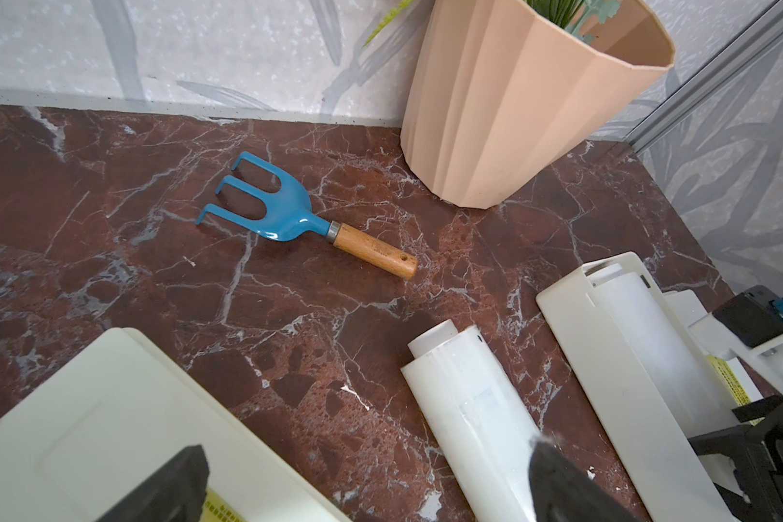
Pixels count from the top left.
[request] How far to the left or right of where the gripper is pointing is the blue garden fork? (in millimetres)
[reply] left: 67
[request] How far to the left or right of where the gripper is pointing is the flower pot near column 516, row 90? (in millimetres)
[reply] right: 116
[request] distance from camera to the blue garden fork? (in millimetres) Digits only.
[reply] 284
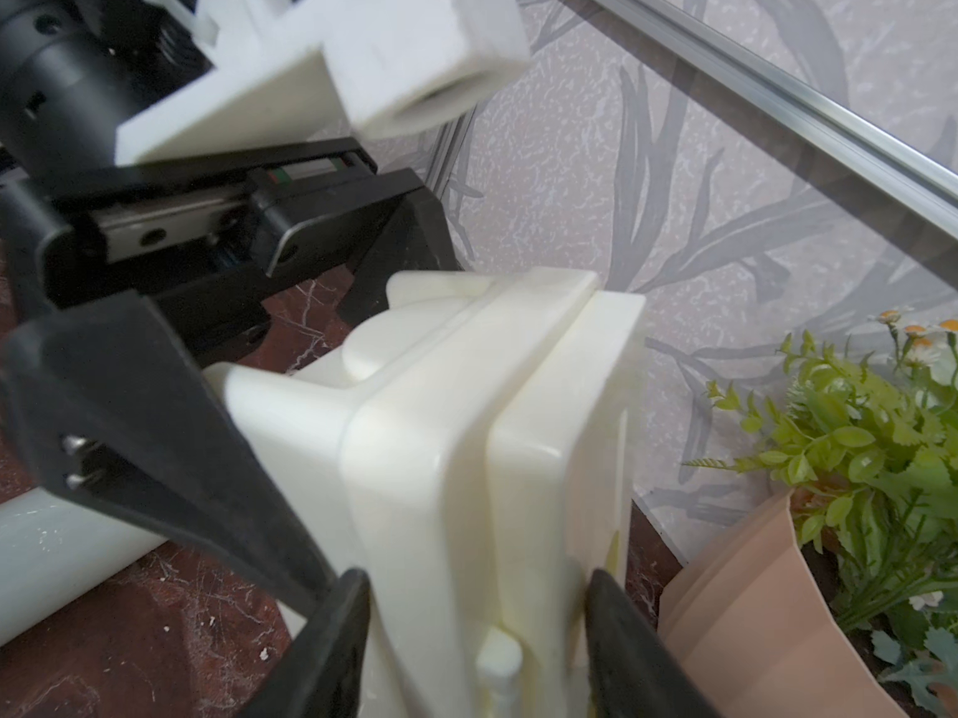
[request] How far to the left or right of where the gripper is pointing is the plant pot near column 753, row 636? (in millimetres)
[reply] right: 210
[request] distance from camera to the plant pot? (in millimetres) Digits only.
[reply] 315
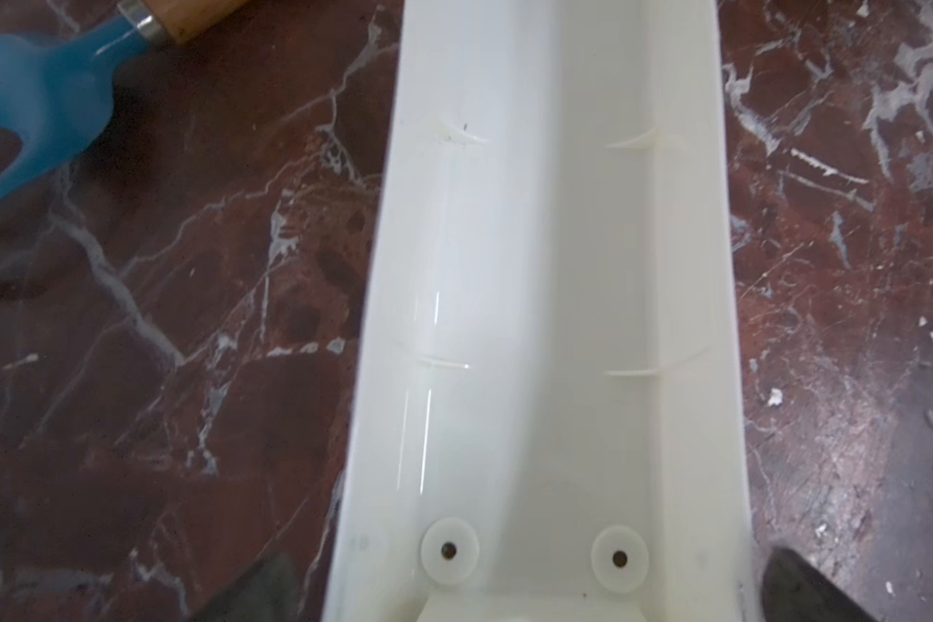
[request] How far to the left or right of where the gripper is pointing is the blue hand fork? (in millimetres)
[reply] left: 174
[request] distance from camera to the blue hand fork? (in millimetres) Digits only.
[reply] 171
